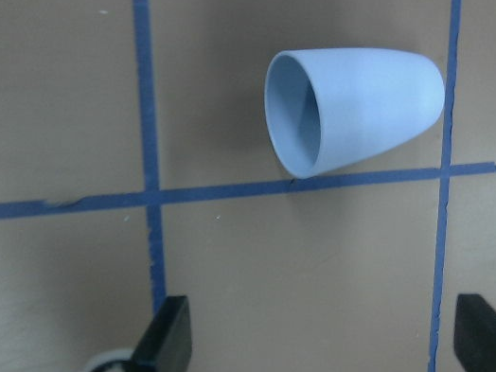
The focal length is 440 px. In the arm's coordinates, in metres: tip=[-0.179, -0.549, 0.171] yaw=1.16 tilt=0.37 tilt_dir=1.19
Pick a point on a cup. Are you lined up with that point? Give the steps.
Cup: pixel (342, 105)
Where the gripper would land: (224, 211)
Offset right in the image ≈ 0.053 m
Offset up in the image ≈ 0.071 m
Image right, in the arm's axes = (cos(yaw), sin(yaw)) = (cos(1.16), sin(1.16)) = (0.399, 0.917)
Image up, in the arm's axes = (-sin(yaw), cos(yaw)) = (-0.917, 0.399)
Move = offset right × image right + offset up × image up = 0.053 × (0.399, 0.917) + 0.071 × (-0.917, 0.399) = (-0.044, 0.077) m
New position = tip + move = (-0.179, -0.549) + (-0.044, 0.077) = (-0.223, -0.472) m
Length of the move = √((-0.044)² + 0.077²) = 0.089 m
Lined up (within 0.02 m)? 0.089 ≥ 0.02, so no
